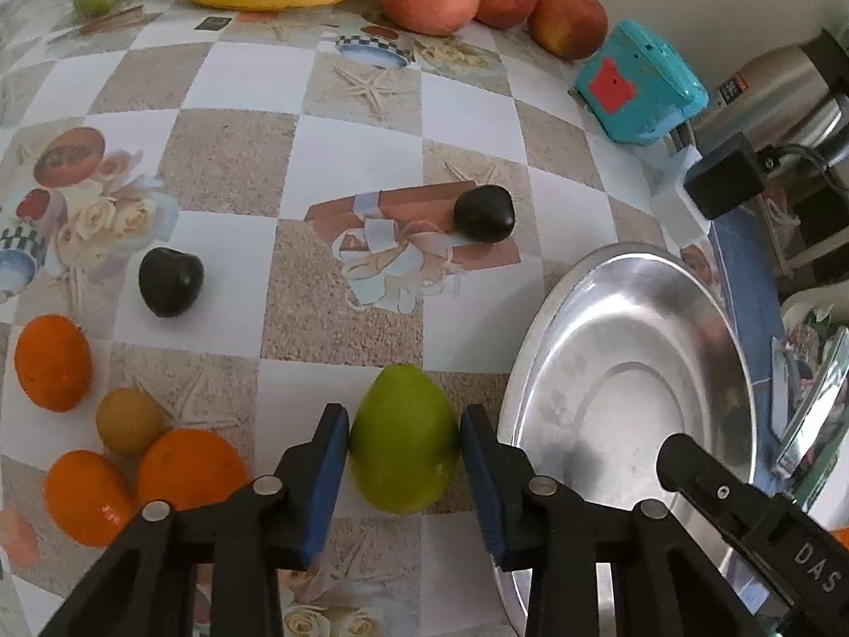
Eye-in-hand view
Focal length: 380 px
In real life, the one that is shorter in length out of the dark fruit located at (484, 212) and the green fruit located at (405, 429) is the dark fruit.
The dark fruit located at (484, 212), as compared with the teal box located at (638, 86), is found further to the left in the image.
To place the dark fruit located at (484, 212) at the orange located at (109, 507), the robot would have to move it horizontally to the left in the image.
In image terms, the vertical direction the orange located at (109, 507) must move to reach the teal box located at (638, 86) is up.
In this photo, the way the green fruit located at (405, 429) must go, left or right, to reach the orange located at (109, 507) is left.
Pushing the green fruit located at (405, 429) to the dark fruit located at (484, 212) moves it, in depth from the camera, farther
